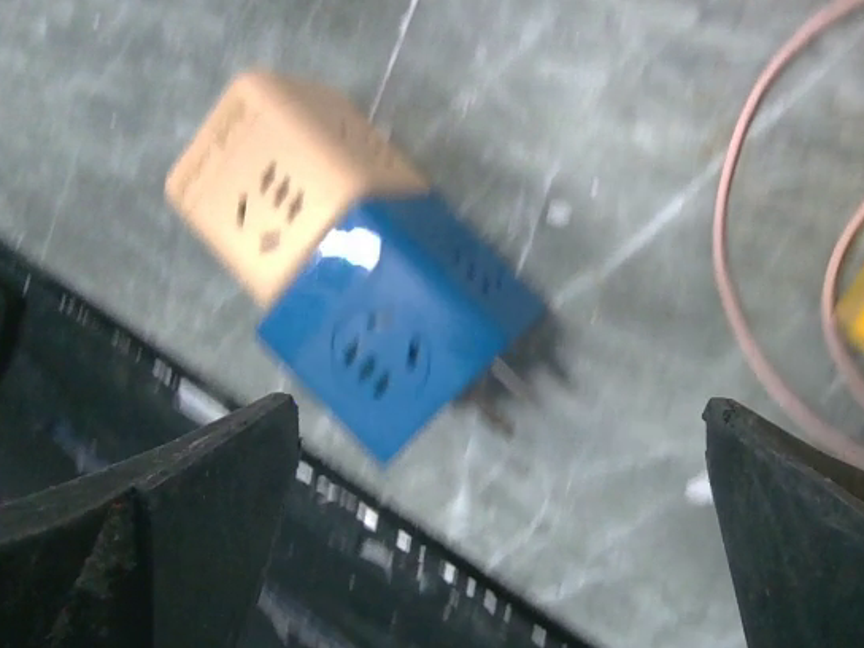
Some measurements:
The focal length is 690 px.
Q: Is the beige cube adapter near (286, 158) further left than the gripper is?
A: yes
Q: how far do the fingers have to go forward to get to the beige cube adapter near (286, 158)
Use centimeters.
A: The beige cube adapter near (286, 158) is 9.0 cm ahead.
